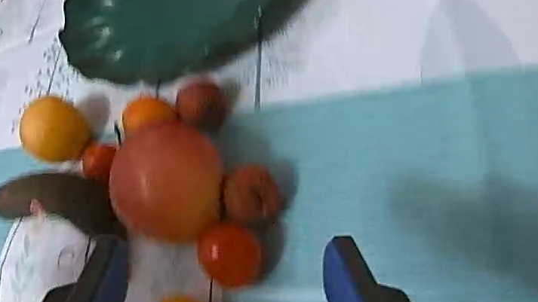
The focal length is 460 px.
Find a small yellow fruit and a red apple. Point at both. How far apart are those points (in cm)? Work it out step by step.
Small yellow fruit: pixel (53, 129), depth: about 31.8 cm
Red apple: pixel (167, 177), depth: about 22.4 cm
Difference in the image plane: about 9.8 cm
Depth difference = 31.8 - 22.4 = 9.4 cm
Total distance = sqrt(difference in the image plane^2 + depth difference^2) = sqrt(9.8^2 + 9.4^2) = 13.6 cm
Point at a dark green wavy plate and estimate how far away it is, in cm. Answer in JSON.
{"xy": [162, 23], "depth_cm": 36.5}
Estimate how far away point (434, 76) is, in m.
0.242
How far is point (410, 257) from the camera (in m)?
0.205
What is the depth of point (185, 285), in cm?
25.5
